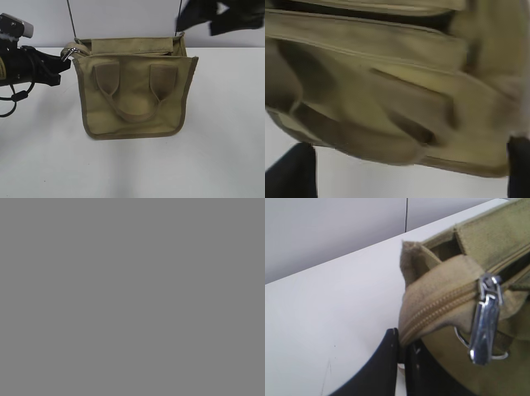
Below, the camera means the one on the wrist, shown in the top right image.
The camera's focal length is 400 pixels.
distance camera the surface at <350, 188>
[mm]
Close to 418 millimeters.
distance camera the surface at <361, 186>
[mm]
Close to 414 millimeters.
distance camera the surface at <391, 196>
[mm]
Close to 403 millimeters.
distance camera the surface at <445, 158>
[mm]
Close to 362 millimeters.
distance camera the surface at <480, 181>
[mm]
Close to 378 millimeters.
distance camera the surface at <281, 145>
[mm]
Close to 456 millimeters.
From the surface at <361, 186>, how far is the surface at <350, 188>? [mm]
Roughly 13 millimeters.
